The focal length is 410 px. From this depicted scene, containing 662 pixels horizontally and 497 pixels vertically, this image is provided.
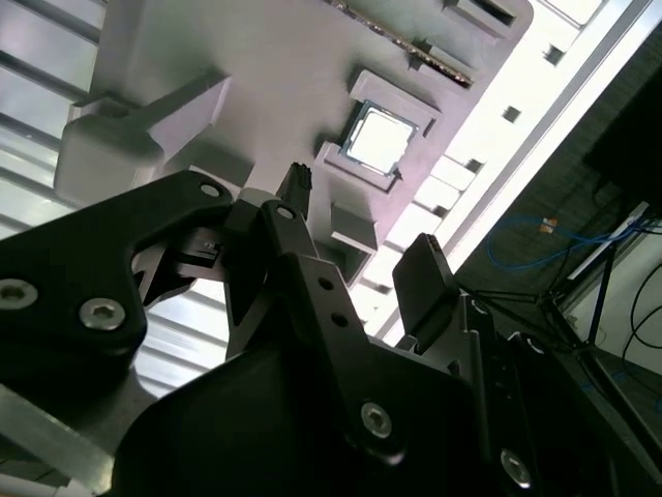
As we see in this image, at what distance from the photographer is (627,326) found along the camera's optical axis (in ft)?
4.244

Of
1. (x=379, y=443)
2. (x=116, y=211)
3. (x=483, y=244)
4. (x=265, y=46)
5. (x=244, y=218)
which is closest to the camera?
(x=379, y=443)

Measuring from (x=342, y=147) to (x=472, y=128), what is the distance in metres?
0.088

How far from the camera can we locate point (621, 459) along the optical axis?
0.085m

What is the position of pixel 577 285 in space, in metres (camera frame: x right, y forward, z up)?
(0.754, 1.232, -0.116)

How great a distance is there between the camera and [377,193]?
28.7 centimetres

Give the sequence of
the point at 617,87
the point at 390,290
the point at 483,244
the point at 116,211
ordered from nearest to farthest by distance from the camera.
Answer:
the point at 116,211 < the point at 390,290 < the point at 617,87 < the point at 483,244

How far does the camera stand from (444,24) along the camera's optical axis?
0.763ft

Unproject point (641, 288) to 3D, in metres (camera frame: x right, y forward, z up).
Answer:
(0.935, 1.211, -0.124)

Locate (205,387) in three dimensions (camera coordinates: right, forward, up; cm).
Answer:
(-1.9, 6.4, -2.2)

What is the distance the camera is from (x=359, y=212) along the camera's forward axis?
29.5cm

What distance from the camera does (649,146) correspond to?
111.7 cm

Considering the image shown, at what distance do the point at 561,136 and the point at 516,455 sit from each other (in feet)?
0.862

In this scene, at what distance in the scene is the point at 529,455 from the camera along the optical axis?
0.071 meters

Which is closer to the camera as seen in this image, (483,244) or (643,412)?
(483,244)

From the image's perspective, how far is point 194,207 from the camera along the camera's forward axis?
3.92 inches

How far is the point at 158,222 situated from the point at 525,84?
0.251 metres

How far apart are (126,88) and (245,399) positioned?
0.820 ft

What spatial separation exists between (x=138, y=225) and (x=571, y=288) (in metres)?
1.401

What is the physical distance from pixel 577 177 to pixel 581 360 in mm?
528

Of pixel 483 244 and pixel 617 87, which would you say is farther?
pixel 483 244

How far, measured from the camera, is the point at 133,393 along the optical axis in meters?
0.065
